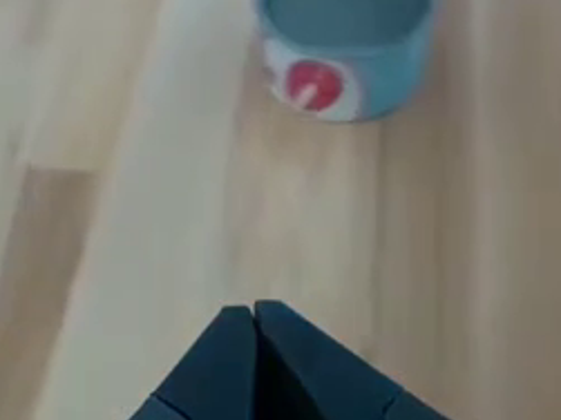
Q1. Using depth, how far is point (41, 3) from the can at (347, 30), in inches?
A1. 6

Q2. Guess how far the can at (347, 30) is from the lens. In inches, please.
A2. 11

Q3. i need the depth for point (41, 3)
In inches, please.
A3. 12

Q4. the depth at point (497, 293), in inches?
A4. 9

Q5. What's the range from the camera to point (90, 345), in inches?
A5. 9

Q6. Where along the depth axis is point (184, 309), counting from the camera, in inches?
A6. 9

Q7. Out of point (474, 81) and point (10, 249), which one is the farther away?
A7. point (474, 81)

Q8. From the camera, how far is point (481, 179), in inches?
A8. 10

